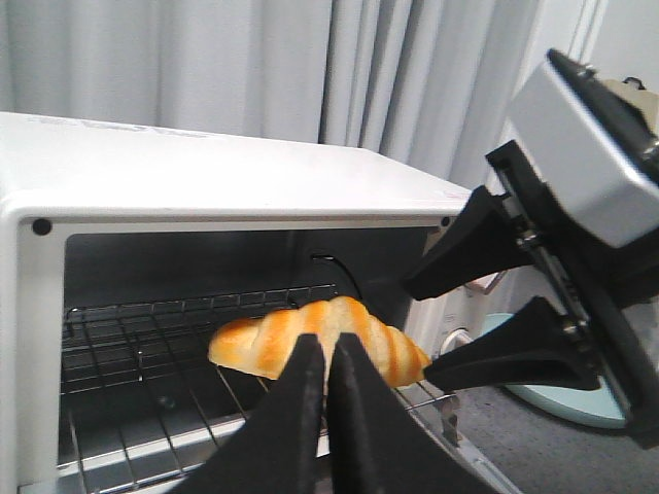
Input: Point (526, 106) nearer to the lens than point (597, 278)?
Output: yes
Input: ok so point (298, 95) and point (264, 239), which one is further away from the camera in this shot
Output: point (298, 95)
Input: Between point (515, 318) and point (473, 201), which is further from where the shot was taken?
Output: point (473, 201)
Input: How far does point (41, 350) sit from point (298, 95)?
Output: ~19.2 inches
